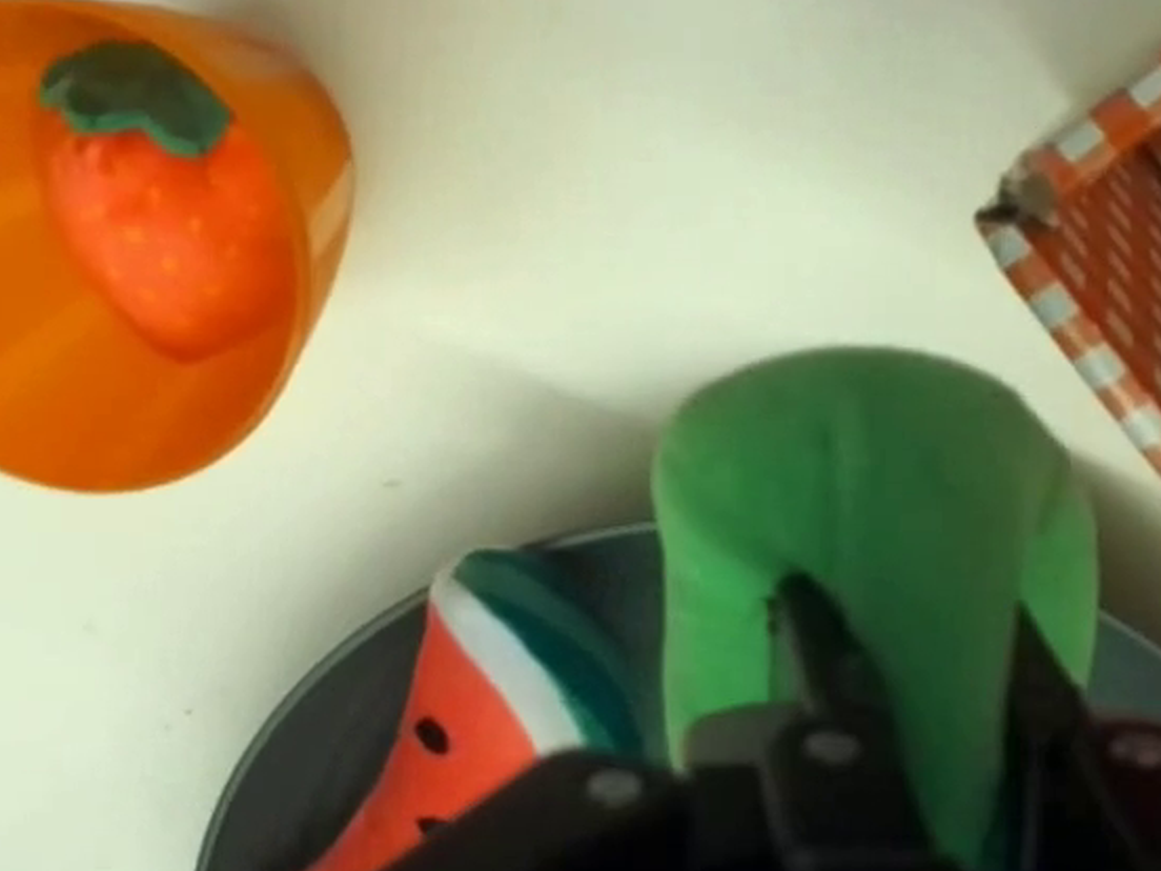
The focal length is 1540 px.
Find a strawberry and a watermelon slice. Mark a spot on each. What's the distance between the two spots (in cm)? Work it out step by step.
Strawberry: pixel (154, 173), depth ≈ 25.1 cm
Watermelon slice: pixel (520, 699), depth ≈ 27.2 cm
Difference in the image plane ≈ 10.6 cm
Depth difference = 27.2 - 25.1 = 2.1 cm
Total distance = √(difference in the image plane² + depth difference²) = √(10.6² + 2.1²) = 10.8 cm
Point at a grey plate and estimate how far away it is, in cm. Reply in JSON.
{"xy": [322, 741], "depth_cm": 32.7}
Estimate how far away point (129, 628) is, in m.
0.346
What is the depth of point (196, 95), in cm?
24.6
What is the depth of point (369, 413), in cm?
32.0
